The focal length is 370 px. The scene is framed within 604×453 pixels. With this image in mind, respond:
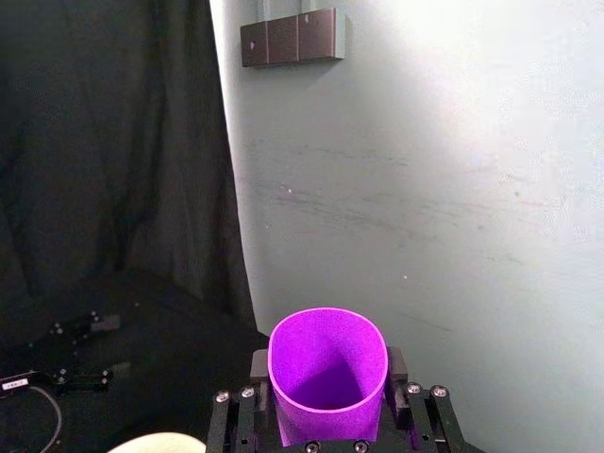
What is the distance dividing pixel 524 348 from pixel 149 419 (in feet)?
2.065

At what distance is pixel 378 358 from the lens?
0.155 metres

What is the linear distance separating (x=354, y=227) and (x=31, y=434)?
0.644 m

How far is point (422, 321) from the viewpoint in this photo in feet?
2.573

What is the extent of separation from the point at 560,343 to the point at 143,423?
0.664 meters

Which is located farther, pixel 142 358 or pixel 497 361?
pixel 497 361

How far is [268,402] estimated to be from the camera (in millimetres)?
141

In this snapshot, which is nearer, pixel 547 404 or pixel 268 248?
pixel 547 404

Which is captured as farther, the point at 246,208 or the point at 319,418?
the point at 246,208

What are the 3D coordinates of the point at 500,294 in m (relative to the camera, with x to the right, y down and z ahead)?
(0.359, 0.122, 0.665)

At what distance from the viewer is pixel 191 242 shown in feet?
3.323

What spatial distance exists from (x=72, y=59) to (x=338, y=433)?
34.48 inches

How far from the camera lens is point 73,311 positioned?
2.436 ft

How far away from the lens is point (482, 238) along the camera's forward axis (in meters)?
0.660

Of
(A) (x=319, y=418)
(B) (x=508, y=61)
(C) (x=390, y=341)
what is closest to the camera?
(A) (x=319, y=418)

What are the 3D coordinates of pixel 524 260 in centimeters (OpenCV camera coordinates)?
(37.8, 5.7, 62.5)

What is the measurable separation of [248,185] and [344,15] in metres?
0.482

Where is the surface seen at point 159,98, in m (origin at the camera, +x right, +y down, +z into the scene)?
(-0.340, -0.308, 0.883)

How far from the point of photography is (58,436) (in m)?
0.465

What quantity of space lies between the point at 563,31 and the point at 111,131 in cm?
85.4

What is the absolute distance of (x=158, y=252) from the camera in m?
0.984

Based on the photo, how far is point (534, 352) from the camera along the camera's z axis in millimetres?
653

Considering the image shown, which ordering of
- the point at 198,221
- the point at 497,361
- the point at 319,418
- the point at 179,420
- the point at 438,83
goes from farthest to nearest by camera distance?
the point at 198,221 → the point at 497,361 → the point at 438,83 → the point at 179,420 → the point at 319,418
